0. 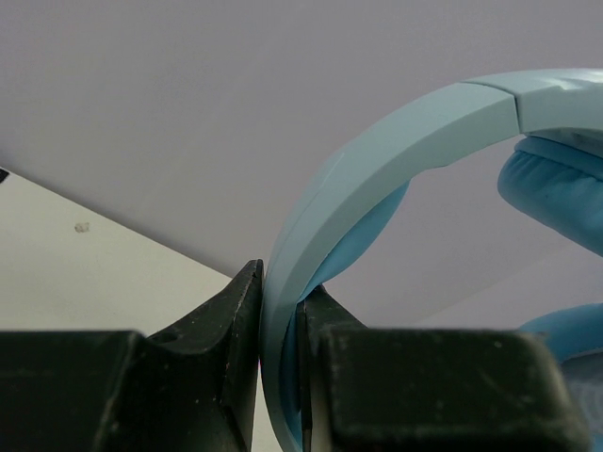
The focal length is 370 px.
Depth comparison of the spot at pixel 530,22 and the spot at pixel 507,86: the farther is the spot at pixel 530,22.
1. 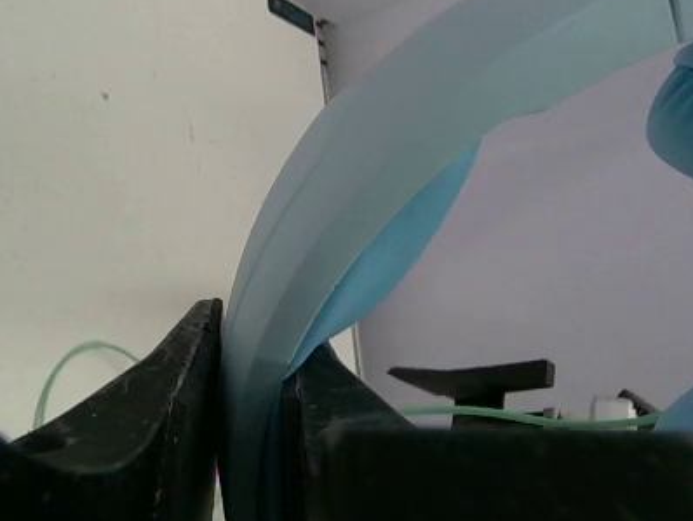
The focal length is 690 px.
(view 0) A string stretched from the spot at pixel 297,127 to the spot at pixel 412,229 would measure 361 mm.
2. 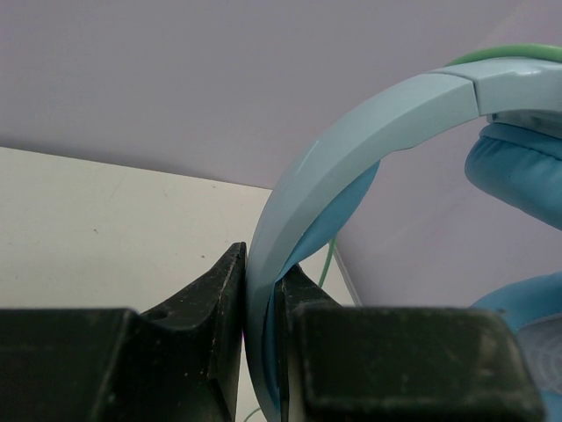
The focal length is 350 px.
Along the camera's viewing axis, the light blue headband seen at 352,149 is 91 mm out.
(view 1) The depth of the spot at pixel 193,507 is 96 mm.
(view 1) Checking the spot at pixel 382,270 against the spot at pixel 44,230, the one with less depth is the spot at pixel 382,270.
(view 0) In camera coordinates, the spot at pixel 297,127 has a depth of 655 mm.
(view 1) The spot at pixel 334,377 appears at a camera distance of 101 mm.
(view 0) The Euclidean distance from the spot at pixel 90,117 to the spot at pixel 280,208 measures 386 mm.
